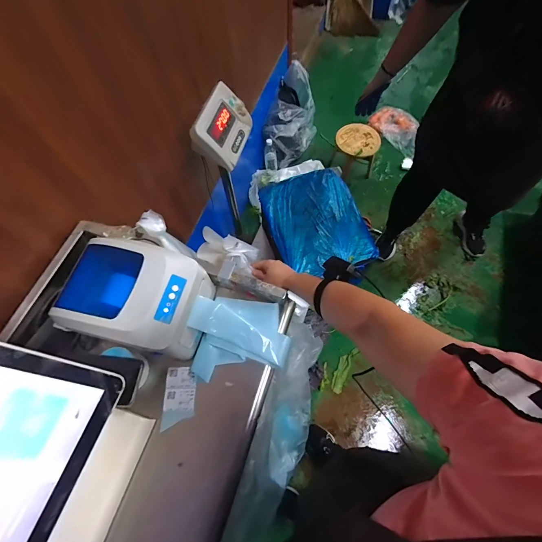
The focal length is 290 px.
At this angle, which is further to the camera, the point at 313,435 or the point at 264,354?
the point at 313,435

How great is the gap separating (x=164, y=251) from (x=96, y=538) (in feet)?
1.58

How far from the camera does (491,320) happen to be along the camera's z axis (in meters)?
1.32

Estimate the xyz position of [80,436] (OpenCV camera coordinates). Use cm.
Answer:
(-26.4, 22.8, 39.6)

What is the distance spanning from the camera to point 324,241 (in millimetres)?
1054

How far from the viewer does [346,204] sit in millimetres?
1116

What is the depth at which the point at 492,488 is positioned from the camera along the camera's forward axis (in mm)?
175

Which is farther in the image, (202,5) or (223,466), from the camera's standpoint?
(202,5)

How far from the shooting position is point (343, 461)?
111.6 cm

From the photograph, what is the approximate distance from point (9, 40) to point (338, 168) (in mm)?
1454

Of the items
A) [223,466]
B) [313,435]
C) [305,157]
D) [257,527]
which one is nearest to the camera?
[223,466]

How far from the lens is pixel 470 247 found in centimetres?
144.1

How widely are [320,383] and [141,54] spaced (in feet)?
4.21

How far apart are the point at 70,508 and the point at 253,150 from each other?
5.066ft

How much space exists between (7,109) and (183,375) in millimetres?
552

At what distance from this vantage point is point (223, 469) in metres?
0.53

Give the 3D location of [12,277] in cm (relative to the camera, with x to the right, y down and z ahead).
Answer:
(-49.5, 1.3, 54.8)

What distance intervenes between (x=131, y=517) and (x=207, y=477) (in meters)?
0.14

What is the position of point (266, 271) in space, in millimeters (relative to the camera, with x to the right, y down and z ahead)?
(-9, 0, 634)

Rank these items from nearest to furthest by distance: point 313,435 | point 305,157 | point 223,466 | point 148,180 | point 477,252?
1. point 223,466
2. point 148,180
3. point 313,435
4. point 477,252
5. point 305,157

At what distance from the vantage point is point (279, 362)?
56.2 centimetres

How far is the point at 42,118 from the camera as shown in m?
0.52

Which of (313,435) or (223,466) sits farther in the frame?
(313,435)
